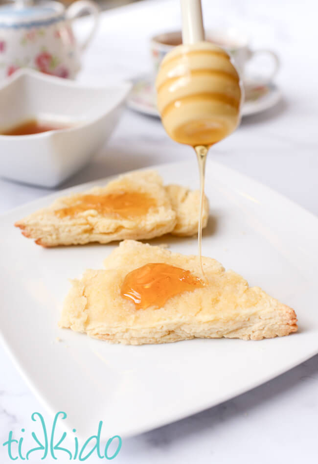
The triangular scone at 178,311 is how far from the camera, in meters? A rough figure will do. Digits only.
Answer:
0.39
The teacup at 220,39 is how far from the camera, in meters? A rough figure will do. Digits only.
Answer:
0.68
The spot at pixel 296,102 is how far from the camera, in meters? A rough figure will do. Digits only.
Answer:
0.72
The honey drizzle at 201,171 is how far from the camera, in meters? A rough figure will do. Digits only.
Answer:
0.38
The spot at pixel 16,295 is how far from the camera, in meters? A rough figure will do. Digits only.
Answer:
0.42
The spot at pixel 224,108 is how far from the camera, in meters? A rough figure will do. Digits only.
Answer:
0.34
